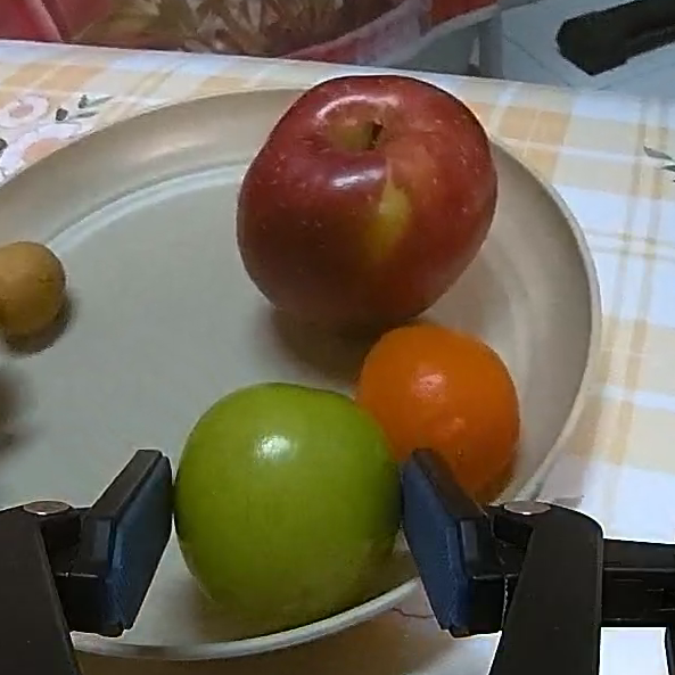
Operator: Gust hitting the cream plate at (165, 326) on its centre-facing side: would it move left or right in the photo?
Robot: Left
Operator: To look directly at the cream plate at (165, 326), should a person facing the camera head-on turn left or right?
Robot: Right
